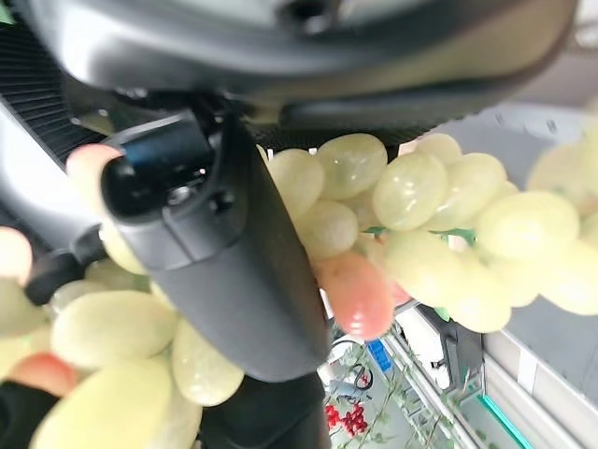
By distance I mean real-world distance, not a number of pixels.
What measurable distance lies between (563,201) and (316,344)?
0.08m

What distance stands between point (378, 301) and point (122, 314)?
7.1 centimetres

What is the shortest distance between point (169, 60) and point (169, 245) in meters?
0.03

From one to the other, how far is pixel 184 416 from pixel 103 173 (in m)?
0.07

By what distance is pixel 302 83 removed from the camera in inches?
1.86

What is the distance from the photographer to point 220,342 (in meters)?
0.06

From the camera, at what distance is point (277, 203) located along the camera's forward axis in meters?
0.06

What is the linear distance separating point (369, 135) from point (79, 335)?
0.296 feet

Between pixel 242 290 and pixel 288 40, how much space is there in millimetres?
44

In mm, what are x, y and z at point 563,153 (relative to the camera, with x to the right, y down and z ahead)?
(101, -29, 105)

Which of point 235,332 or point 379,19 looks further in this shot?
point 235,332

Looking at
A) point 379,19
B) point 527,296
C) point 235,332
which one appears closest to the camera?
point 379,19

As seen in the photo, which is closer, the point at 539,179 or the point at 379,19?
the point at 379,19

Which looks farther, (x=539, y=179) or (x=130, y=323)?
(x=539, y=179)

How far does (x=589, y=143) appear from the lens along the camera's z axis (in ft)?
0.32

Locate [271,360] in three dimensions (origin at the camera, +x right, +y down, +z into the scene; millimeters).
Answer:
(-6, 32, 70)

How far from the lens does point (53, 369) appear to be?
8.5 centimetres

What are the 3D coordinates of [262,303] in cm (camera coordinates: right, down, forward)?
(-0.7, 1.5, 6.0)

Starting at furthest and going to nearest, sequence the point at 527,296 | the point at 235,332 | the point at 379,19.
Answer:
the point at 527,296 > the point at 235,332 > the point at 379,19

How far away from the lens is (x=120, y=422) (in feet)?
0.20

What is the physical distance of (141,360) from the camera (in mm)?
72

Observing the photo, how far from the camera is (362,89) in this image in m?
0.05

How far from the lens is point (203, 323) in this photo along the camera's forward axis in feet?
0.20
